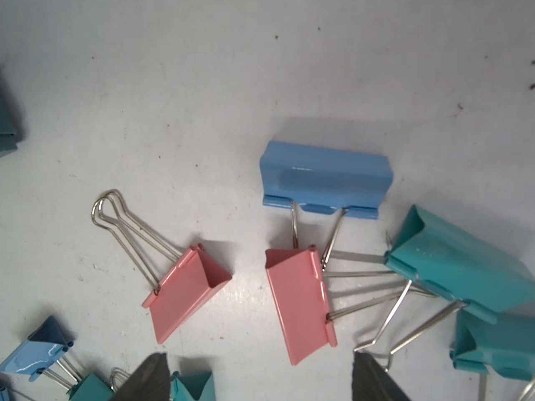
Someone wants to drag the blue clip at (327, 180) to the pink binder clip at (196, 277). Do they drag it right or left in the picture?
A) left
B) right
A
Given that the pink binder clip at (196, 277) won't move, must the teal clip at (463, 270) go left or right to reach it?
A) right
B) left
B
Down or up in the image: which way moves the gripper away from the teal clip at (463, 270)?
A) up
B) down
B
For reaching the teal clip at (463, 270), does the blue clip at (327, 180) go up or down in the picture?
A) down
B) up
A
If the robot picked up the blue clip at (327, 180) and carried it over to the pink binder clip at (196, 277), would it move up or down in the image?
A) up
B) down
B
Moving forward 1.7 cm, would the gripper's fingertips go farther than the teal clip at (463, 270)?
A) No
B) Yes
A
